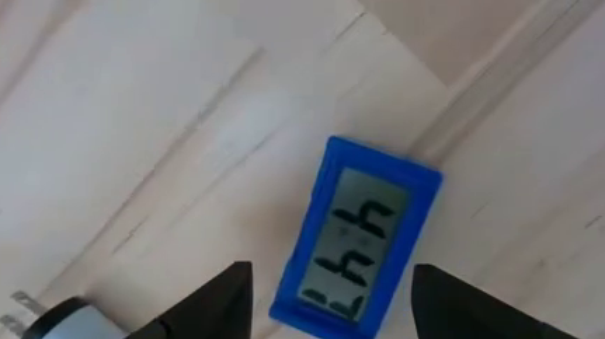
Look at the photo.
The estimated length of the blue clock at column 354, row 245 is 6 centimeters.
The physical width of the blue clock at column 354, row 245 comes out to 3 centimeters.
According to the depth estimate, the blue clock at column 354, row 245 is 14 centimeters from the camera.
